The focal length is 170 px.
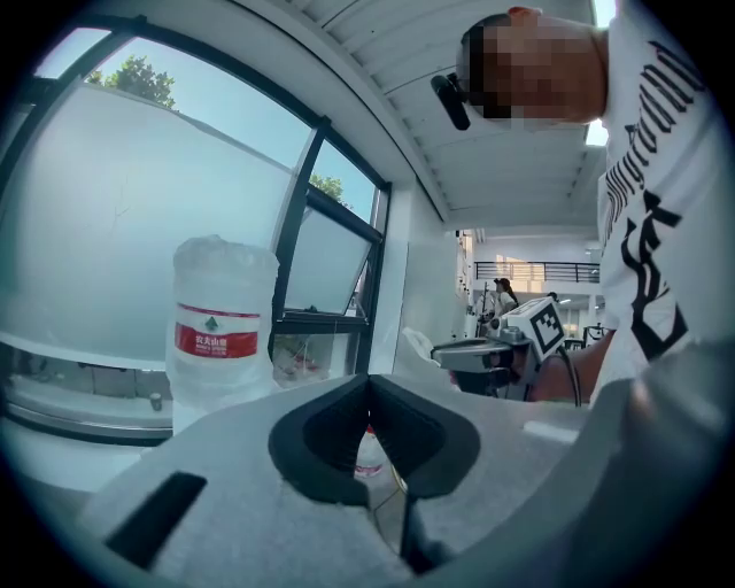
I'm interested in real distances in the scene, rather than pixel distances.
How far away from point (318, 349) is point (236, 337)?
4.976 ft

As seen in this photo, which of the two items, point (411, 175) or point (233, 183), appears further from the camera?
point (411, 175)

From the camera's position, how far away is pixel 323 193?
3.507ft

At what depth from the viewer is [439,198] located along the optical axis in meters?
2.054

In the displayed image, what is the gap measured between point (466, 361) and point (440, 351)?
3.7cm

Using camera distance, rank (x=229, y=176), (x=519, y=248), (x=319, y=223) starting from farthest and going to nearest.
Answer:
(x=519, y=248)
(x=319, y=223)
(x=229, y=176)

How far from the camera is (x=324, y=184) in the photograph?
1.208 metres

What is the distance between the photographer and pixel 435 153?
1.516 metres

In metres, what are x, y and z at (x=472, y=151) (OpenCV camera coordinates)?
(1.092, -1.455, 1.340)

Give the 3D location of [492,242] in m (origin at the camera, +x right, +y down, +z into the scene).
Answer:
(4.996, -1.931, 5.943)

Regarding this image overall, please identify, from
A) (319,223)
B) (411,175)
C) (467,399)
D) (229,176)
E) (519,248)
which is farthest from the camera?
(519,248)

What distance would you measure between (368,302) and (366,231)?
645 millimetres

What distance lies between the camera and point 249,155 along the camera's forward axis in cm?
72.5

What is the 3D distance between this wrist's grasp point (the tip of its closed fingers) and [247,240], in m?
1.007

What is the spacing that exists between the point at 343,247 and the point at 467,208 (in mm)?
2186

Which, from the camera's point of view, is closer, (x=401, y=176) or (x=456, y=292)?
(x=456, y=292)

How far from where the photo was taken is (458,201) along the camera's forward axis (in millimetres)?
2245

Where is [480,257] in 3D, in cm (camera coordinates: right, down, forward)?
(452.5, -132.8, 615.1)

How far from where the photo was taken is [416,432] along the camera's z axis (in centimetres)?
6.0

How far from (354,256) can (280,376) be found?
1.345 metres

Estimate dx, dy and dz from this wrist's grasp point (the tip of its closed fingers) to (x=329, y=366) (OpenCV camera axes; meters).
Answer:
(-0.428, 0.783, 1.683)

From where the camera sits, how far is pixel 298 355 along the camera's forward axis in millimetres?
1591

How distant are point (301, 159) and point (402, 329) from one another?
1478 millimetres

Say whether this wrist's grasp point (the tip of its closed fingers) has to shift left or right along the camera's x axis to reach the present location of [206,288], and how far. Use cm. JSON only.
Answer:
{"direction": "left", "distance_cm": 33.5}

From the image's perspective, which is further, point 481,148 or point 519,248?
point 519,248

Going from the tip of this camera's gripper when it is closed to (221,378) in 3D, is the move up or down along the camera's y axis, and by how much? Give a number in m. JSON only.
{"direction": "down", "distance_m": 0.137}

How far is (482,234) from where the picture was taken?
6023mm
